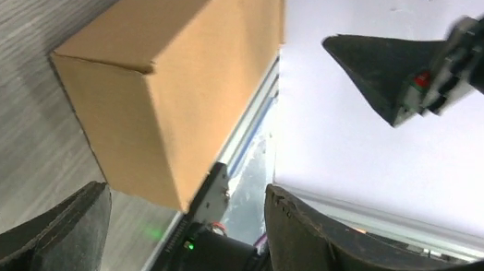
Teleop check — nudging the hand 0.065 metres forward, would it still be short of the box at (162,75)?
no
